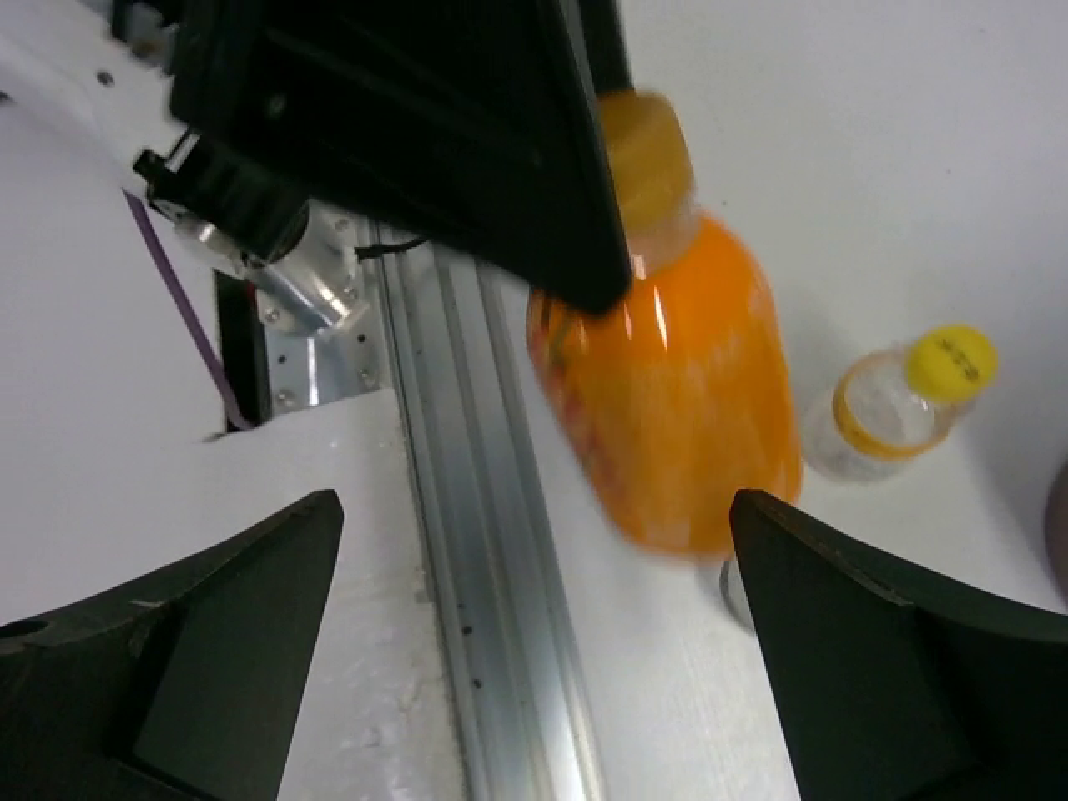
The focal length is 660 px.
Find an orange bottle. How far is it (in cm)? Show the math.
Pixel: (664, 387)
Edge pixels: (544, 388), (761, 277)
Apparent size = √((761 - 544)² + (388 - 277)²) = 244 px
True size ≈ 5.4 cm
Distance = focal length × true size / apparent size = 660 × 5.4 / 244 = 14.6 cm
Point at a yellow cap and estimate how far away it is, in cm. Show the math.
Pixel: (952, 367)
Edge pixels: (952, 326), (952, 401)
Apparent size = 401 - 326 = 75 px
True size ≈ 3.2 cm
Distance = focal length × true size / apparent size = 660 × 3.2 / 75 = 28.2 cm
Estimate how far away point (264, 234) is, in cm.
34.5
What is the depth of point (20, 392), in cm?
49.4
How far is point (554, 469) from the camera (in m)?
0.426
